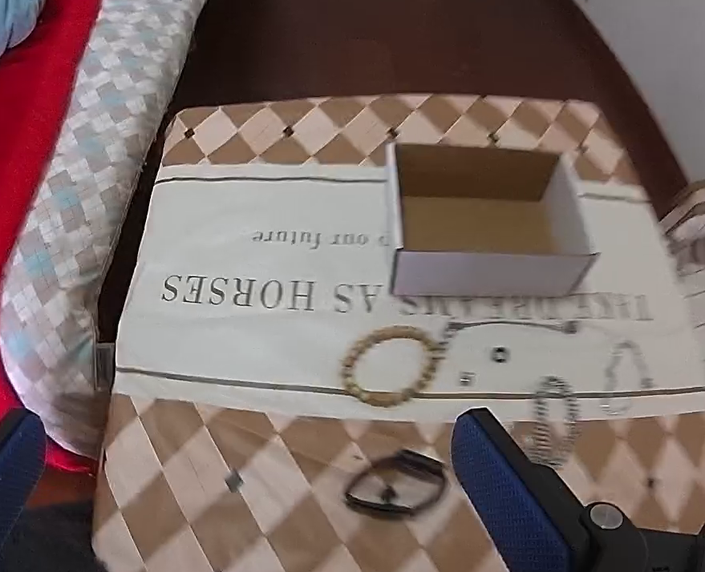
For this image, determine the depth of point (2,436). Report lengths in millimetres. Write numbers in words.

eighty-one millimetres

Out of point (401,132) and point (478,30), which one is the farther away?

point (478,30)

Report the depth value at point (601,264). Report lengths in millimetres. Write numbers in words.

four hundred seventy-one millimetres

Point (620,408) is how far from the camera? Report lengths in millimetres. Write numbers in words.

three hundred ninety-five millimetres

